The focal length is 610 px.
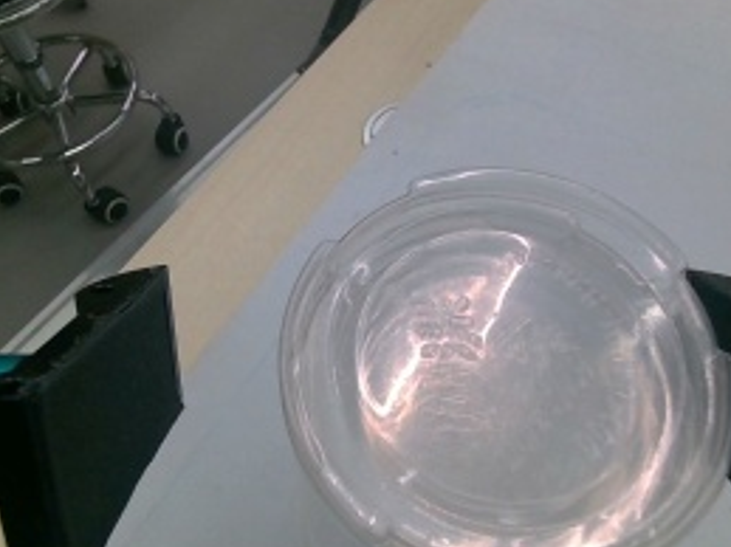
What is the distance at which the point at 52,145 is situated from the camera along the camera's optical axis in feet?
3.841

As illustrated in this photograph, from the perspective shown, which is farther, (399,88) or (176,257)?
(399,88)

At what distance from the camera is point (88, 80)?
4.071ft

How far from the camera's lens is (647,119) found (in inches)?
13.12

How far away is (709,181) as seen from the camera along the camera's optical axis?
31.1 centimetres

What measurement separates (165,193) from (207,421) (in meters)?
0.961

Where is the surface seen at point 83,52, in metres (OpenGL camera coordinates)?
(-0.534, 0.419, -1.169)

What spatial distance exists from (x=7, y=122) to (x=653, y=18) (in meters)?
1.194

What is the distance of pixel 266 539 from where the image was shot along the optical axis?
0.227 m

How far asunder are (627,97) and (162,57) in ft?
3.957

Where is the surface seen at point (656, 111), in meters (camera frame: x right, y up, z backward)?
(0.159, 0.089, -0.336)

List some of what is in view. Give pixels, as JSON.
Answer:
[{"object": "clear plastic lid", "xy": [509, 379]}]

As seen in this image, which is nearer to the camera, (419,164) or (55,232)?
(419,164)

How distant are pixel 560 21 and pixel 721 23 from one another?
9.6 cm

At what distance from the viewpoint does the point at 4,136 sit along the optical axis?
3.821ft

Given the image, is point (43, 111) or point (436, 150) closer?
point (436, 150)

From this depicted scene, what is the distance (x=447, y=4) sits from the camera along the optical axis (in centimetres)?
41.3

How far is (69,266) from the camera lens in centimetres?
106.4
